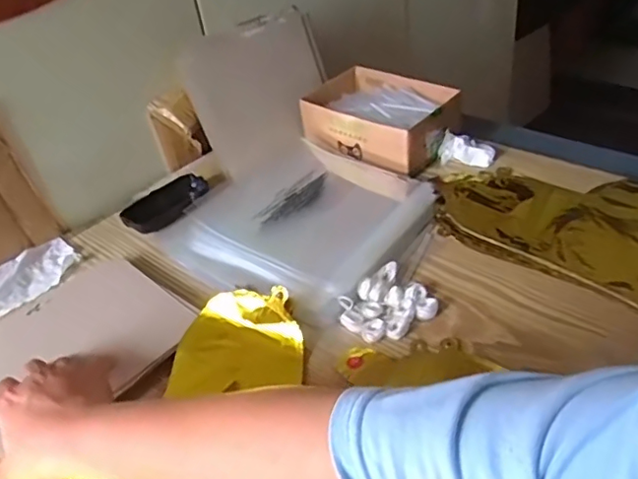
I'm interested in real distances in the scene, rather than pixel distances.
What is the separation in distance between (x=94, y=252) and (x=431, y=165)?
0.430 metres

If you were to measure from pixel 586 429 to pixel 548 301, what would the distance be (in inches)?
13.00

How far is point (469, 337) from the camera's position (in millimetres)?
513

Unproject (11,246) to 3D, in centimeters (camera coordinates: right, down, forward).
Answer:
(-36.1, 0.8, 67.7)

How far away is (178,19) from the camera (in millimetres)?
753

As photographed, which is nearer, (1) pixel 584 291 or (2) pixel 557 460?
(2) pixel 557 460

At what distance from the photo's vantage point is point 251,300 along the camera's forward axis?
20.44 inches

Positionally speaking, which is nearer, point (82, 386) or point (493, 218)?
point (82, 386)

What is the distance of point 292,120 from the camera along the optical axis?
79.7cm

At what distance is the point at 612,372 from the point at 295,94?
24.68 inches

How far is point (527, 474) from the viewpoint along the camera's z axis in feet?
0.748

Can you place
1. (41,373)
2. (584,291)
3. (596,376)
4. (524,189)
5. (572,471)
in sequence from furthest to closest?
(524,189) > (584,291) > (41,373) > (596,376) > (572,471)

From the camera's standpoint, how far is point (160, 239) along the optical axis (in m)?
0.672

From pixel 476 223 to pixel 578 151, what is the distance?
9.42 inches

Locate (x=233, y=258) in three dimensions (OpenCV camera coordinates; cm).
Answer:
(-9.0, 2.0, 61.0)

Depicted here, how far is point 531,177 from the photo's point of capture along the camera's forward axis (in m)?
0.697

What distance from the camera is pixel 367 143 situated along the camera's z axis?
28.49 inches

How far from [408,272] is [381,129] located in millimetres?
197

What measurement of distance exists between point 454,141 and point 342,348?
1.142 ft

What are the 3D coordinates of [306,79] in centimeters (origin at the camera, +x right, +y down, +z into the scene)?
(-1.6, -22.6, 80.5)

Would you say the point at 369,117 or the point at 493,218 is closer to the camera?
the point at 493,218

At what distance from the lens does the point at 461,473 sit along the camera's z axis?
0.801 ft

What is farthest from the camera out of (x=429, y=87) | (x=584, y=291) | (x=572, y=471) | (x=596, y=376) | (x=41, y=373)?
(x=429, y=87)
